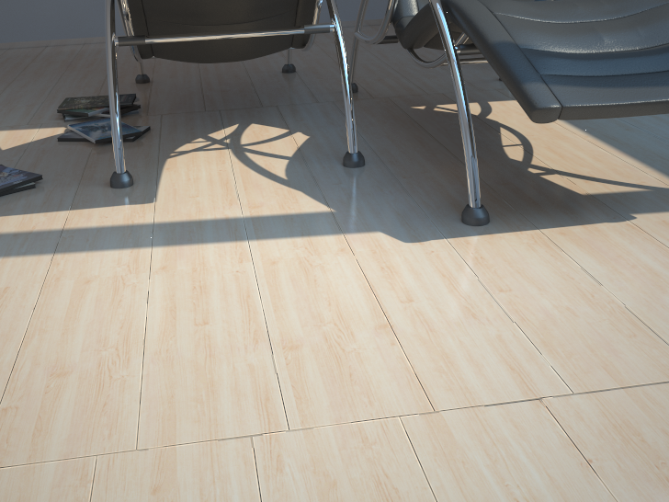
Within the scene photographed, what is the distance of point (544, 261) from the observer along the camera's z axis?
1953 millimetres

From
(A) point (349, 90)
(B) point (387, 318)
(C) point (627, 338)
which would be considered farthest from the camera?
(A) point (349, 90)

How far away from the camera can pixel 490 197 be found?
2.38 m

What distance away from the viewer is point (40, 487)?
125 cm

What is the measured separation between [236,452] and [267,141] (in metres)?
1.87

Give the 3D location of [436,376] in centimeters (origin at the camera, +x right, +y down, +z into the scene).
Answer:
(19, 23, 150)

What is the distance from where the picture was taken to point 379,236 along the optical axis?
2.13 meters

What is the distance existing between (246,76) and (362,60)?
28.0 inches

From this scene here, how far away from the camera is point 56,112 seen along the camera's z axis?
3.59 meters

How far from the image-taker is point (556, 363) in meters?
1.53

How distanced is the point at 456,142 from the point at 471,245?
949 mm

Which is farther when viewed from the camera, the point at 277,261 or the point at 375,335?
the point at 277,261

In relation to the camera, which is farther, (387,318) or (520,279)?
(520,279)

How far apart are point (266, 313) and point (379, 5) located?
4444 mm

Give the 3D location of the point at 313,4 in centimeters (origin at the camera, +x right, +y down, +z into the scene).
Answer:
(-7, -89, 292)

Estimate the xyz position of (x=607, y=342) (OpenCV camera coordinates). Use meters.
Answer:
(0.53, 0.18, 1.60)

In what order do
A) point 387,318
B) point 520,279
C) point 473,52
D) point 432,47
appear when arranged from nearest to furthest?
point 387,318 < point 520,279 < point 473,52 < point 432,47

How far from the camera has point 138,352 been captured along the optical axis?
1.61 m

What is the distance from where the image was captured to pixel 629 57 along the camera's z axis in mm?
2115

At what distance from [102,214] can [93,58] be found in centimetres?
290

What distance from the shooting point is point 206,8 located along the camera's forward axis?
279cm

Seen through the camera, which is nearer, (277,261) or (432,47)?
(277,261)

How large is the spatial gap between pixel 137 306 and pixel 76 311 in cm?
13
